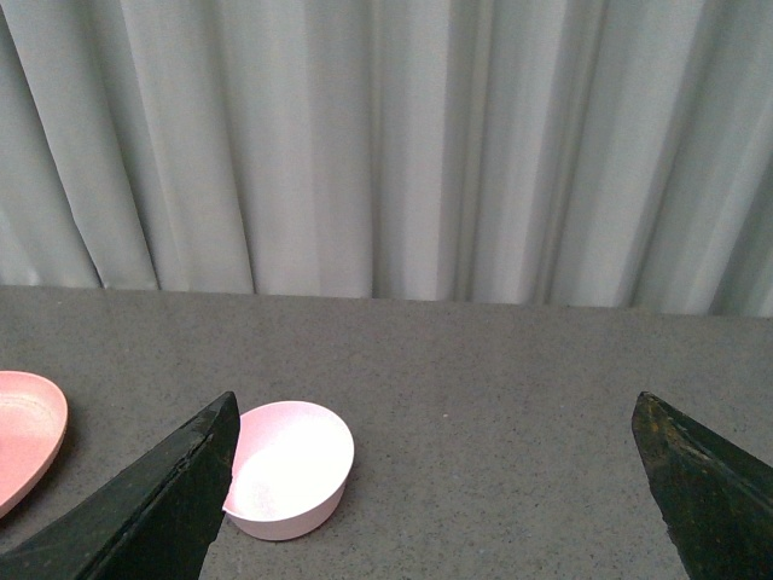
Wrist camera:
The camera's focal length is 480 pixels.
### How much farther forward along the gripper's axis is the bowl at (x=291, y=467) than the fingertips, in mm? Tell me briefly.
228 millimetres from the fingertips.

### Measure the sideways offset of the bowl at (x=291, y=467) from the jaws. I need it in mm. Tell me briefly.
Around 97 millimetres left.

